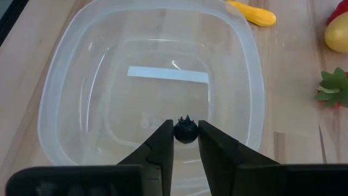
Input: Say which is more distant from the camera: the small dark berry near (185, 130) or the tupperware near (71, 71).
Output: tupperware
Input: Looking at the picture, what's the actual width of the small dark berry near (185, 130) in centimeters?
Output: 1.5
